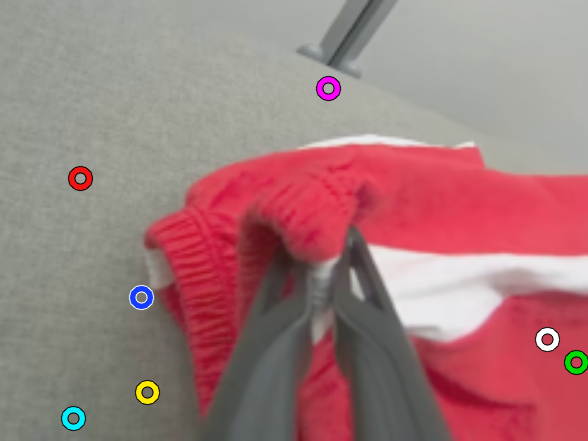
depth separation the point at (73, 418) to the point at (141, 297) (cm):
3.4
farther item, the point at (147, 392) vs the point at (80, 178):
point at (80, 178)
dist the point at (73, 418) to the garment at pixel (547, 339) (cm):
17.2
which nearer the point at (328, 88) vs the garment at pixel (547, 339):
garment at pixel (547, 339)
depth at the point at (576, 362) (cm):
18.8
